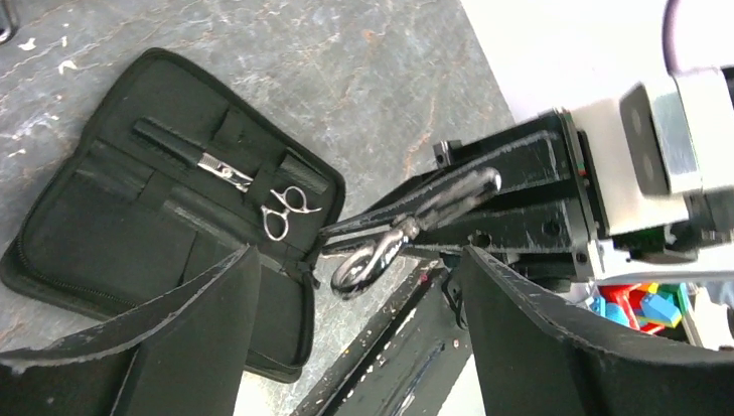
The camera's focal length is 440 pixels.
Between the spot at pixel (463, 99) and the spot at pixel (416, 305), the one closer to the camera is the spot at pixel (416, 305).
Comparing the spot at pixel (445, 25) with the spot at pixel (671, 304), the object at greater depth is the spot at pixel (671, 304).
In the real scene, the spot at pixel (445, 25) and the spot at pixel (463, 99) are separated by 5 inches, point to point.
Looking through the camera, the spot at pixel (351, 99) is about 20 inches away.
